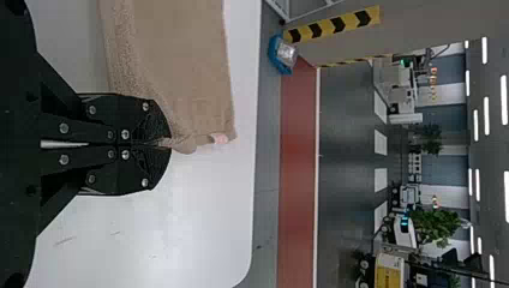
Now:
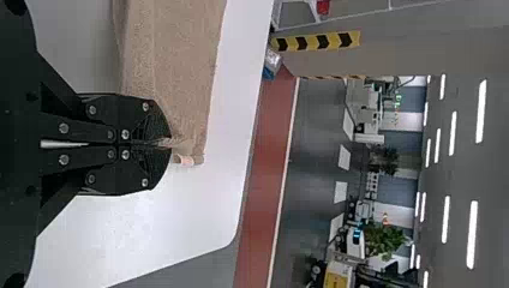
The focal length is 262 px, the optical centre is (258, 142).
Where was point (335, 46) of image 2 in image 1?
[353, 26]
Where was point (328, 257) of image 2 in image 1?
[375, 250]
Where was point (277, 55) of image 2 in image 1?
[292, 48]
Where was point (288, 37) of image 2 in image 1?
[301, 27]
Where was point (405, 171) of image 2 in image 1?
[451, 147]
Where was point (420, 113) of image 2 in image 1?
[461, 83]
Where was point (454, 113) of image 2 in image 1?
[503, 77]
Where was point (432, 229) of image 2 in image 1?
[492, 209]
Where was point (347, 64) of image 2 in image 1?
[369, 44]
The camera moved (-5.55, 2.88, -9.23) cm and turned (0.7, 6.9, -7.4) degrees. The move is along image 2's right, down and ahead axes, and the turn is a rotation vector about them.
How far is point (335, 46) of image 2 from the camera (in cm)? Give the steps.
Match in image 1: (353, 26)
Lens distortion: small
Without the rotation = (353, 26) rotated by (-0.7, -6.9, 7.4) degrees = (331, 45)
Parallax in x = 331 - 335 = -4 px, too small to triangulate
Depth: about 220.7 cm
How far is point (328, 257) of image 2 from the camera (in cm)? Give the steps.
Match in image 1: (375, 250)
Lens distortion: small
Without the rotation = (375, 250) rotated by (-0.7, -6.9, 7.4) degrees = (325, 261)
Parallax in y = 261 - 257 = 4 px, too small to triangulate
Depth: about 616.0 cm
